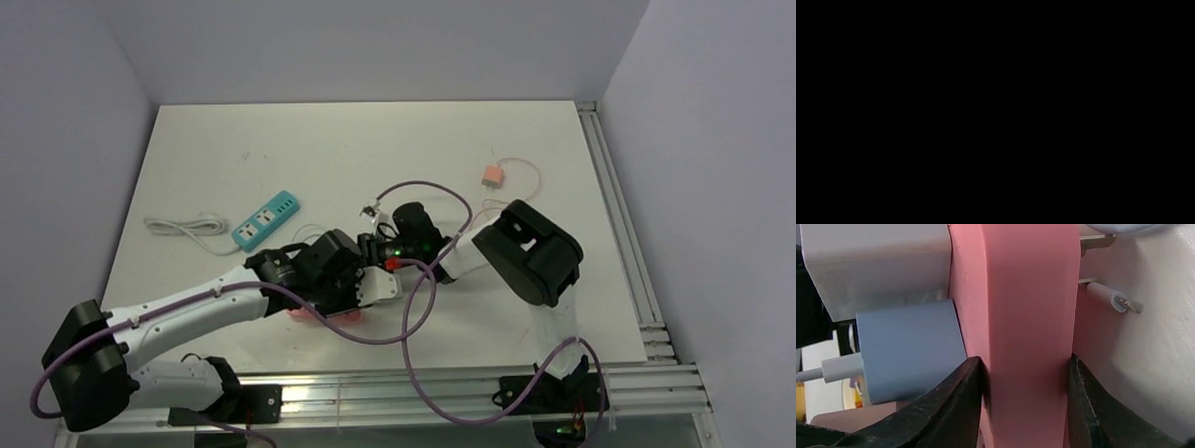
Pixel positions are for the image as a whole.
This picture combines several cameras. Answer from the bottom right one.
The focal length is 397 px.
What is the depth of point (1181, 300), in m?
0.119
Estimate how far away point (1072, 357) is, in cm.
13.6
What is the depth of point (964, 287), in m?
0.150
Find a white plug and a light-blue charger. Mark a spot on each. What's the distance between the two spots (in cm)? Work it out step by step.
White plug: at (875, 254), depth ≈ 15.3 cm
Light-blue charger: at (905, 351), depth ≈ 17.0 cm
Offset in the image plane ≈ 3.9 cm
Depth offset = 17.0 - 15.3 = 1.7 cm
Distance = sqrt(offset in the image plane^2 + depth offset^2) = sqrt(3.9^2 + 1.7^2) = 4.3 cm
